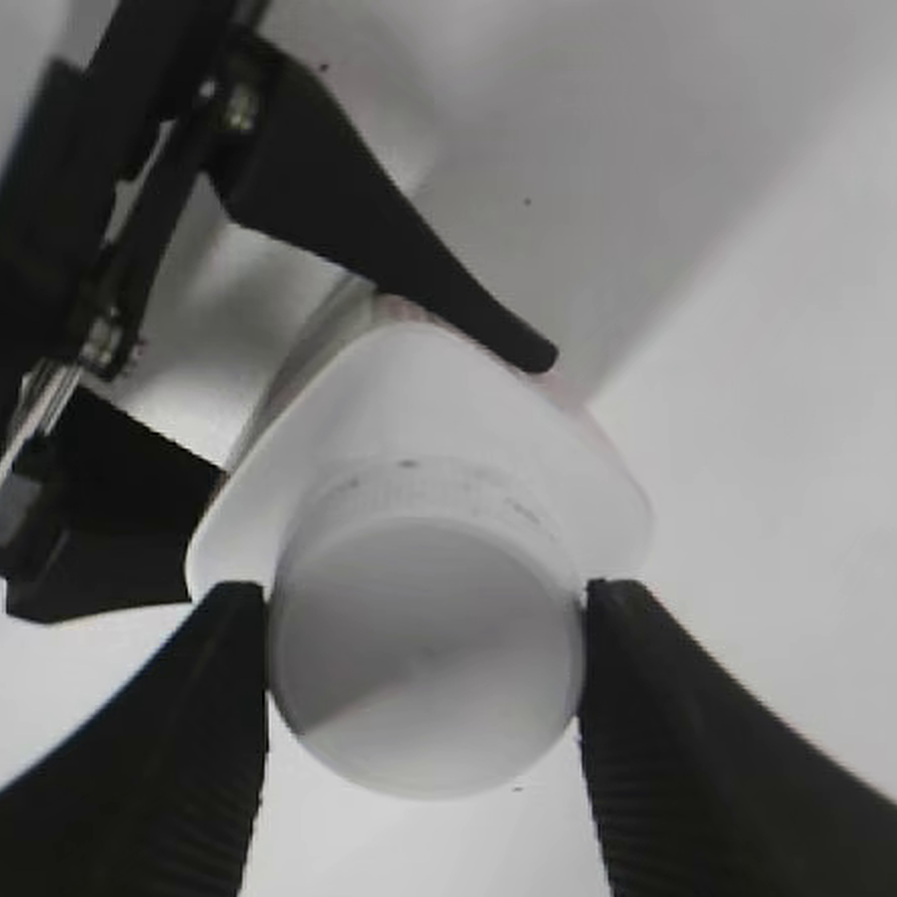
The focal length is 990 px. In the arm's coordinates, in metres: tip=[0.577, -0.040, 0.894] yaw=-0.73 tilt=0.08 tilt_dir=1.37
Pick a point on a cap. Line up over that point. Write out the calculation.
Cap: at (423, 677)
Spot straight below the gripper: (429, 656)
Offset right in the image ≈ 0.000 m
Offset up in the image ≈ 0.003 m
Image right, in the arm's axes = (cos(yaw), sin(yaw)) = (cos(-0.73), sin(-0.73)) = (0.745, -0.667)
Image up, in the arm's axes = (-sin(yaw), cos(yaw)) = (0.667, 0.745)
Move = offset right × image right + offset up × image up = 0.000 × (0.745, -0.667) + 0.003 × (0.667, 0.745) = (0.002, 0.002) m
New position = tip + move = (0.577, -0.040) + (0.002, 0.002) = (0.579, -0.038) m
Distance to move = √(0.002² + 0.002²) = 0.003 m
Lined up before the move (within 0.02 m)? 0.003 < 0.02, so yes
